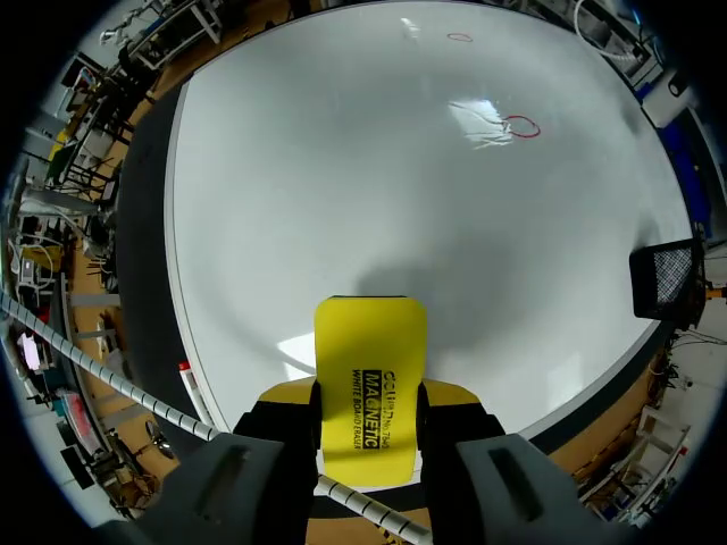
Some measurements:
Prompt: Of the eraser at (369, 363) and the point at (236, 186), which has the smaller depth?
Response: The eraser at (369, 363)

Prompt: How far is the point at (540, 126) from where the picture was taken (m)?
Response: About 0.15 meters

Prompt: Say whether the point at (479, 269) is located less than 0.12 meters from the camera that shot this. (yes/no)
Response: No

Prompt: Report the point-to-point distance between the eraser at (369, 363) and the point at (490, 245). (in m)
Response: About 0.12 meters

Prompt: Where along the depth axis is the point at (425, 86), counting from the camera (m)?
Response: About 0.16 meters

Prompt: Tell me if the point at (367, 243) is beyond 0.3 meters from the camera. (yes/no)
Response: No

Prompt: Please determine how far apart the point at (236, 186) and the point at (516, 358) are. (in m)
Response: About 0.27 meters

